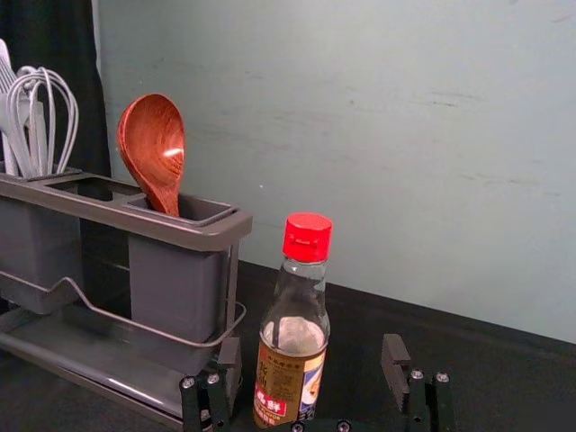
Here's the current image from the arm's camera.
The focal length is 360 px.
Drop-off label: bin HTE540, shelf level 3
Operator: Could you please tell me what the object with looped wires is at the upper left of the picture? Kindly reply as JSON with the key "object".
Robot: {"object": "whisk"}
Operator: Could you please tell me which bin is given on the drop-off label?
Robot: Bin HTE540
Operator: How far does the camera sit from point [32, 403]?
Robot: Looking through the camera, point [32, 403] is about 271mm away.
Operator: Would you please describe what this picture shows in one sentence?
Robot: The picture shows a grey holder with kitchen utensils beside a red-capped glass bottle on a dark surface, with a plain pale wall behind them and a black gripper at the bottom edge.
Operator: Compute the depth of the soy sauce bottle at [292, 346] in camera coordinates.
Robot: The camera sees the soy sauce bottle at [292, 346] at a depth of 227mm.
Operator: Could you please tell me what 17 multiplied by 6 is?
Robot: It is 102.
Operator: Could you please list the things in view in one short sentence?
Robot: There is a grey utensil holder with a whisk and a reddish-brown wooden spoon, a red-capped bottle, and parts of a black gripper.
